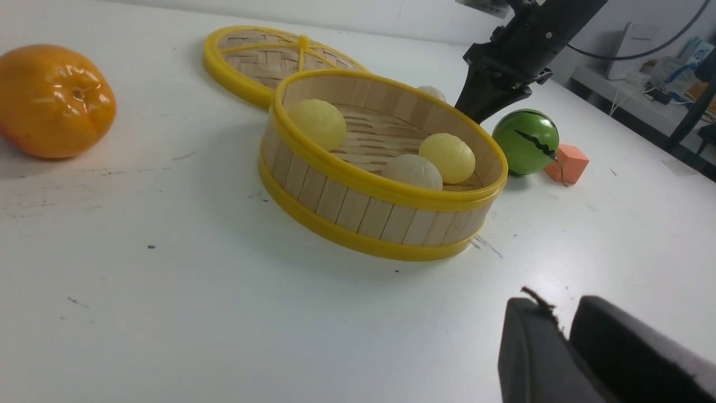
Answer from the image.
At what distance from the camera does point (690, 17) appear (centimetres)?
144.1 centimeters.
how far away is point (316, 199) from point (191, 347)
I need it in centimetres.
15.0 centimeters.
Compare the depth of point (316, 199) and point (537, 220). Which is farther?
Point (537, 220).
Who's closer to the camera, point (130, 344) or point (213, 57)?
Point (130, 344).
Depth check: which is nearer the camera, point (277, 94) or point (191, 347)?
Point (191, 347).
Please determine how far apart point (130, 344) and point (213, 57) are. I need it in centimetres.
37.9 centimeters.
